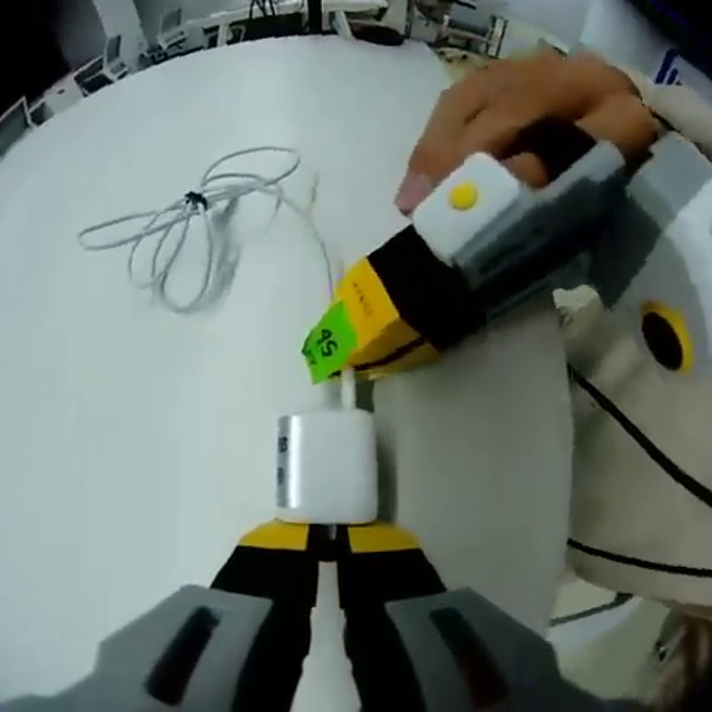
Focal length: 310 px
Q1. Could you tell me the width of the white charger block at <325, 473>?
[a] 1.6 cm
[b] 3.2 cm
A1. b

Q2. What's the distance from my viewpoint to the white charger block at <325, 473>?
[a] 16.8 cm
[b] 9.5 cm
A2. b

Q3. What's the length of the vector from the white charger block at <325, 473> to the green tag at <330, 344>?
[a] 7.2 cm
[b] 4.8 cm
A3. b

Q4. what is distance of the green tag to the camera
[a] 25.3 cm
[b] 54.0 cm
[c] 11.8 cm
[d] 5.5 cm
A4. c

